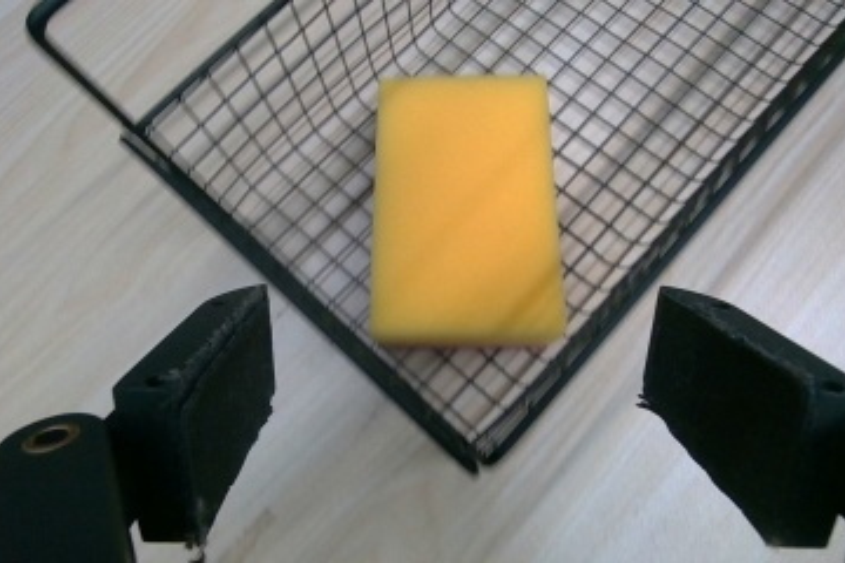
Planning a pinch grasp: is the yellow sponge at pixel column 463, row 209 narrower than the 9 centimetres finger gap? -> yes
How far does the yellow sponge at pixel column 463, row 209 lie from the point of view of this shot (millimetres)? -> ~188 millimetres
